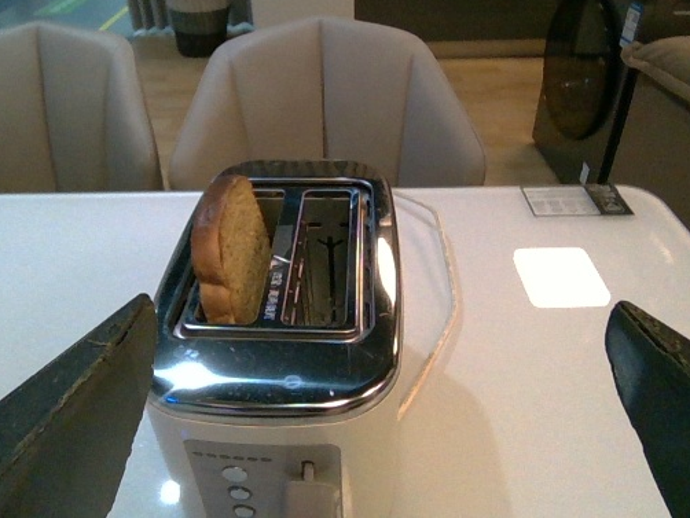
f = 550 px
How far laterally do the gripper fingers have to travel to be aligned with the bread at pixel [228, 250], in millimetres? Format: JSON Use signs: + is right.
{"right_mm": -74}

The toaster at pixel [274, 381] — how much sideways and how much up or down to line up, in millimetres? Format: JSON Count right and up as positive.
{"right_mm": -39, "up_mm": -151}

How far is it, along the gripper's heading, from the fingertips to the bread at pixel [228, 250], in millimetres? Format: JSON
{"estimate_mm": 196}

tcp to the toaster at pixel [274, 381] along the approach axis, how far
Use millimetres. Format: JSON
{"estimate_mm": 117}

